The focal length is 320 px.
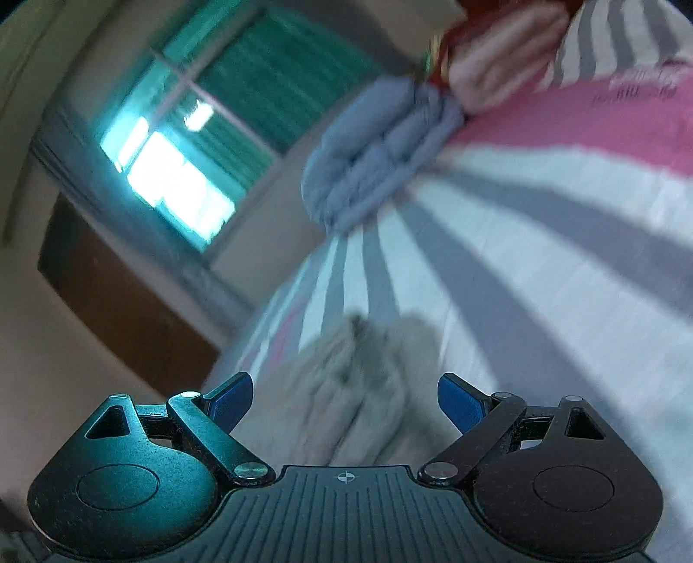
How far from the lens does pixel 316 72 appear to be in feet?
4.979

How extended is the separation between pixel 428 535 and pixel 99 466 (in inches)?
2.53

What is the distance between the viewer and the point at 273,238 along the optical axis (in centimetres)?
180.1

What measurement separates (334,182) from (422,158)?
25.4cm

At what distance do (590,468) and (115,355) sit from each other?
286.8 centimetres

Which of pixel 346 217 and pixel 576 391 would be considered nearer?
pixel 576 391

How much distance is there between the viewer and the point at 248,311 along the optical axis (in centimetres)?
186.3

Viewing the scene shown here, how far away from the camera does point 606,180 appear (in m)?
0.202

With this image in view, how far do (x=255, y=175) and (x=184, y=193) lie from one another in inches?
19.75

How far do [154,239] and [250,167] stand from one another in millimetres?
720

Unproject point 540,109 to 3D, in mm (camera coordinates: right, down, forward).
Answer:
(338, -338, 424)

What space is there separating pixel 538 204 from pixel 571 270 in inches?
4.57

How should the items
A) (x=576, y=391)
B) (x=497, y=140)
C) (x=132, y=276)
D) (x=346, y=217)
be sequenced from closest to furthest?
1. (x=576, y=391)
2. (x=497, y=140)
3. (x=346, y=217)
4. (x=132, y=276)

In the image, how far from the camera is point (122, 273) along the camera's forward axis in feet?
6.039

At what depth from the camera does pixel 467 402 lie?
0.339 feet

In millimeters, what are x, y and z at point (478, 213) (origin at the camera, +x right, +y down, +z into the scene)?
(159, -107, 366)

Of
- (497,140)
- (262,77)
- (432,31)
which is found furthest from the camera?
(262,77)

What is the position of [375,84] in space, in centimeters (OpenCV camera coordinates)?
(7.4, -61.7, 77.4)

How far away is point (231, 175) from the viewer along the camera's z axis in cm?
174.8

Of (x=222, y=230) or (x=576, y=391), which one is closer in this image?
(x=576, y=391)

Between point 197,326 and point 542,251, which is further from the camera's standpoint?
point 197,326

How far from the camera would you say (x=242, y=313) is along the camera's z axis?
6.040ft

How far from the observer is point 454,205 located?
44.5 cm
